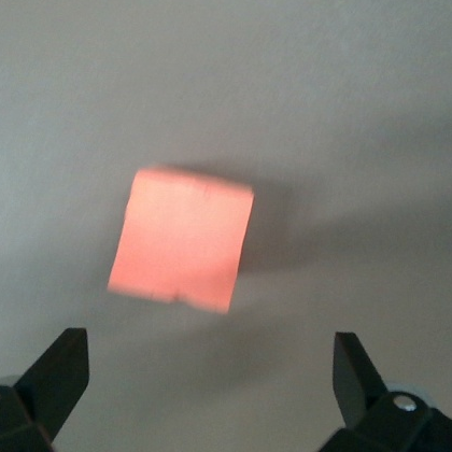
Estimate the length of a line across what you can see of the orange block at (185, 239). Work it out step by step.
Actual size ≈ 5.9 cm
Opposite edges: (123, 225), (241, 252)
Size in the image = sqrt((241 - 123)^2 + (252 - 225)^2) = 121 px
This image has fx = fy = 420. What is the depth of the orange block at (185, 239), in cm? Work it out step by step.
Distance from the camera = focal length * actual size / size in the image = 420 * 5.9 / 121 = 20.5 cm
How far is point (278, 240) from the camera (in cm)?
26.3
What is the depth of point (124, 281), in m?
0.205
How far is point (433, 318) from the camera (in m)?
0.269
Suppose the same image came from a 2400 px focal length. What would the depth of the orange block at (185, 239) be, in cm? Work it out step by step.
Distance from the camera = focal length * actual size / size in the image = 2400 * 5.9 / 121 = 117.0 cm
